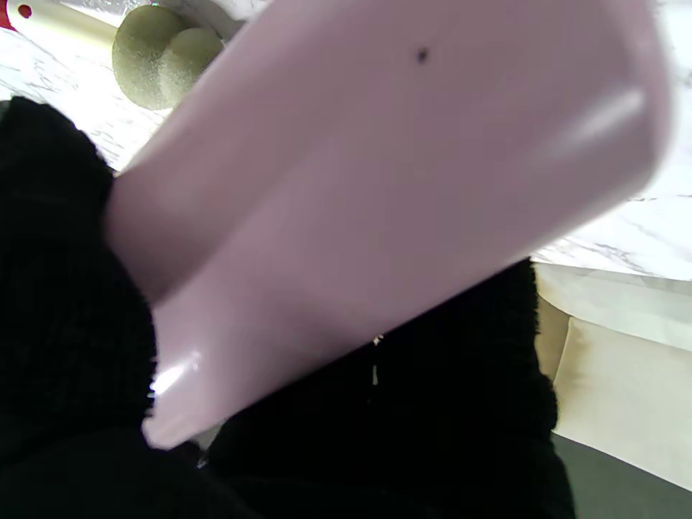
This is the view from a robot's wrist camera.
<question>The spot at pixel [166, 63] is how far from the camera? Answer in inches.</question>
<answer>9 inches.</answer>
<question>How far apart, point to point, are the spot at pixel [608, 404] and the spot at pixel [492, 79]? Answer in inches.</question>
<answer>21 inches.</answer>
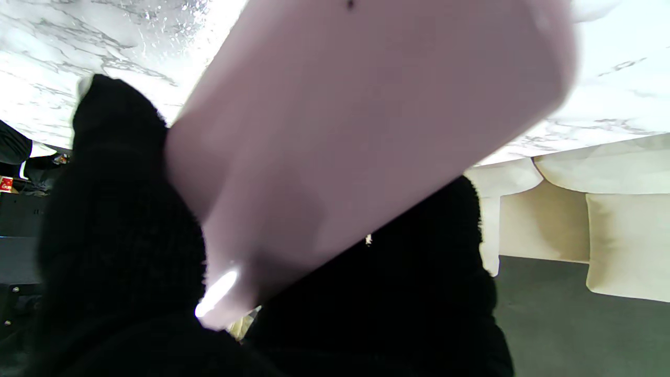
<question>The spot at pixel [336, 147] is how far from the camera? Answer in inches.</question>
<answer>3 inches.</answer>
<question>How far apart, point to point, are the spot at pixel [531, 141] and the spot at pixel [628, 276]? Answer in inches.</question>
<answer>10 inches.</answer>
